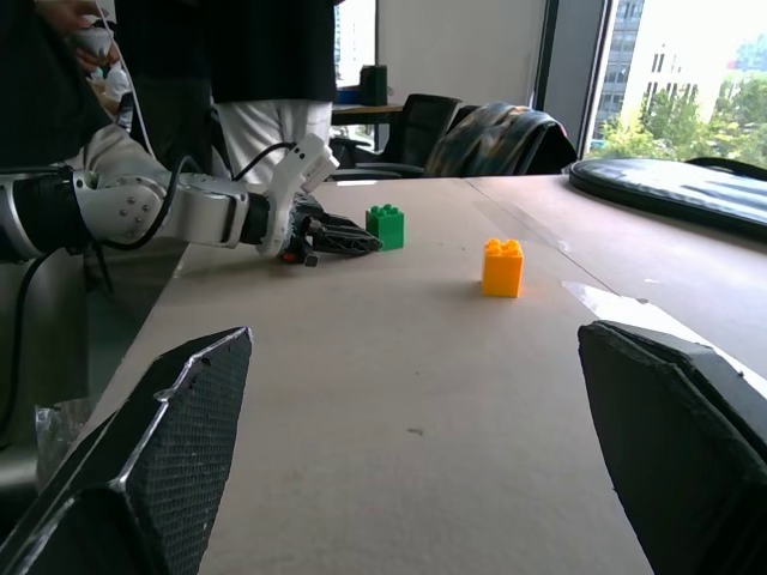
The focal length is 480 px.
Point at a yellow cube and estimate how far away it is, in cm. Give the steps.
Position in the image: (505, 258)
Edge pixels: (500, 296), (505, 242)
Apparent size = sqrt((505 - 500)^2 + (296 - 242)^2) = 54 px
Real size ≈ 4.7 cm
Distance from the camera = focal length * real size / apparent size = 480 * 4.7 / 54 = 41.8 cm
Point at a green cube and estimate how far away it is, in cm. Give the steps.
Position in the image: (385, 221)
Edge pixels: (385, 205), (385, 250)
Apparent size = 250 - 205 = 45 px
Real size ≈ 4.8 cm
Distance from the camera = focal length * real size / apparent size = 480 * 4.8 / 45 = 51.2 cm
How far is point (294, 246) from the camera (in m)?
0.45
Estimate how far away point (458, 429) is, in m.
0.26
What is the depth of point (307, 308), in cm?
38.1
